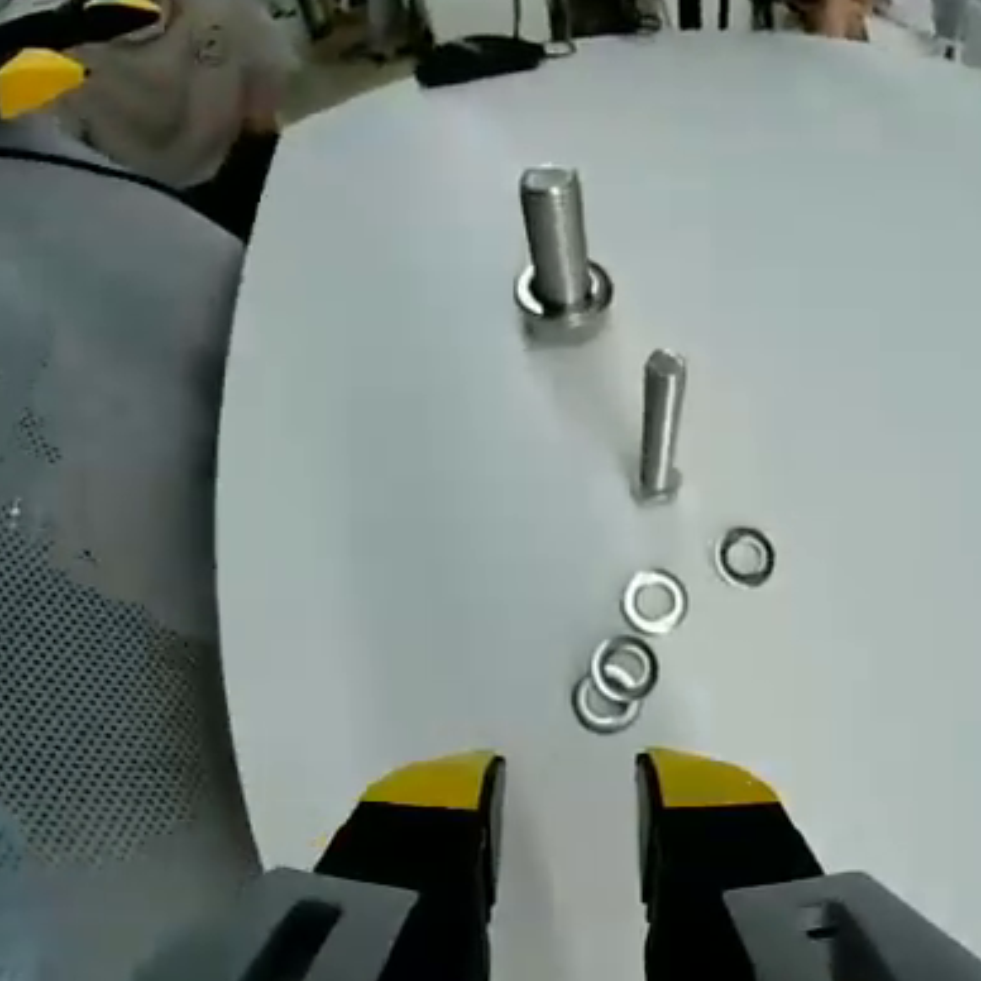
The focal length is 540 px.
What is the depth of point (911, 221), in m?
0.215
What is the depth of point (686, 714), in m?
0.141
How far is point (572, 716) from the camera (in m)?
0.145
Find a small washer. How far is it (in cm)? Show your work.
Location: (651, 580)
Endpoints: (623, 601), (686, 601)
Span in the image = 686 - 623 = 63 px
Physical span: about 1.9 cm
Depth = focal length * physical span / span in the image = 540 * 1.9 / 63 = 16.3 cm
